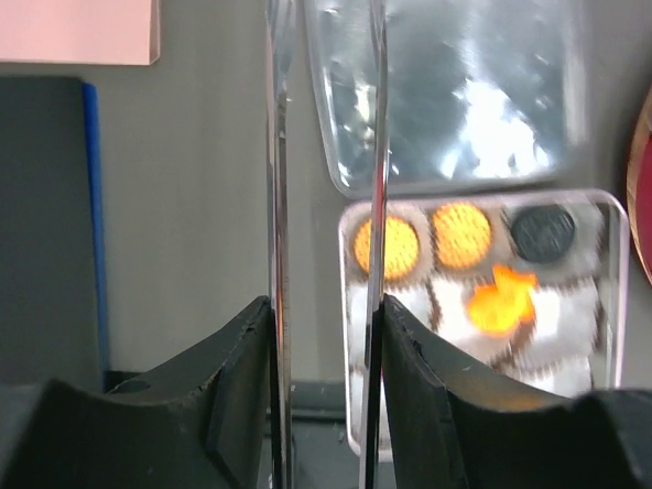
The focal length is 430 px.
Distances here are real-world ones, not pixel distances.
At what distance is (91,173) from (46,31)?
10.7cm

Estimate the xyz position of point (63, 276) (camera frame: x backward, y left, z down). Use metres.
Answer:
(-0.349, 0.216, 0.027)

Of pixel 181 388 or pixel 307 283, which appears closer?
pixel 181 388

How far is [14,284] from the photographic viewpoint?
1.148ft

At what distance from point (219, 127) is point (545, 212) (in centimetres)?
25.2

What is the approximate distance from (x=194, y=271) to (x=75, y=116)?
0.15 metres

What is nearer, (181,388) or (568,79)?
(181,388)

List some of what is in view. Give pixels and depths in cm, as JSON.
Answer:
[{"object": "orange flower", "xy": [499, 304], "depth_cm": 30.2}, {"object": "black round", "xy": [543, 232], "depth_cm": 31.0}]

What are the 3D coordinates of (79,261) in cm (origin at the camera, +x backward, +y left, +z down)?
(-34.8, 20.1, 1.4)

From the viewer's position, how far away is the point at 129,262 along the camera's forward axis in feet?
1.17

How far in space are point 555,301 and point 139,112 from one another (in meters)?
0.34

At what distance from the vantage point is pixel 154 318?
36.0 centimetres

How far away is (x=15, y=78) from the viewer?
330 millimetres

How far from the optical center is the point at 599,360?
0.31m

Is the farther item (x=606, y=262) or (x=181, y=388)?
(x=606, y=262)

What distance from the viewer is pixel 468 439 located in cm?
5.5

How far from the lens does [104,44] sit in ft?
1.04

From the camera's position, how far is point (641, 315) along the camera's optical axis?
1.090ft
